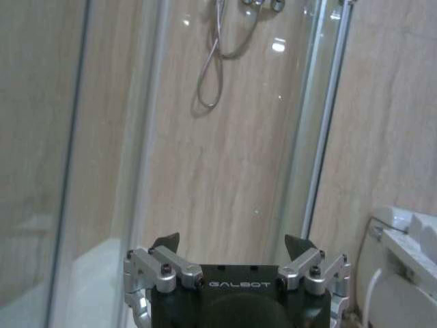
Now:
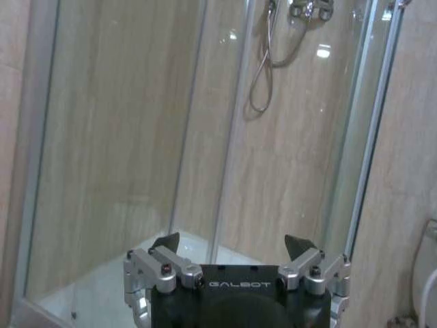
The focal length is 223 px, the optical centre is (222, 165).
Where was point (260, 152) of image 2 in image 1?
[210, 152]
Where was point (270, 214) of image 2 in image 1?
[221, 219]
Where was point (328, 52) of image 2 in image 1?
[280, 46]
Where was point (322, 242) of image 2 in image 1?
[275, 245]
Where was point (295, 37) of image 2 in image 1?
[246, 26]
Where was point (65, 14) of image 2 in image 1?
out of view
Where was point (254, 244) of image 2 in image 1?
[204, 253]
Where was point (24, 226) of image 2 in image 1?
out of view
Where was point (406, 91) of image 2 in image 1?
[353, 92]
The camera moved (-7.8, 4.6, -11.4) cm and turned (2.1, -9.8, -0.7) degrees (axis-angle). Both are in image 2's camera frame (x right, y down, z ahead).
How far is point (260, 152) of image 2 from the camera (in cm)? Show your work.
Same point in image 1: (210, 152)
Lens distortion: small
Without the rotation = (210, 152) rotated by (-2.1, 9.8, 0.7) degrees = (248, 160)
Shift in x = 248 - 260 = -12 px
Pixels from centre = 248 - 222 = 26 px
Depth = (focal length × move right - pixels from centre × move ahead) / shift = (223 × (-7.8) - 26 × (-11.4)) / (-12) = (-1739.4 - (-296.4)) / (-12) = -1443 / (-12) = 120.2 cm
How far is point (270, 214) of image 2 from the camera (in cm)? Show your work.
Same point in image 1: (221, 219)
Lens distortion: small, but non-square pixels can throw off triangulation
Depth by eye ≈ 120.6 cm
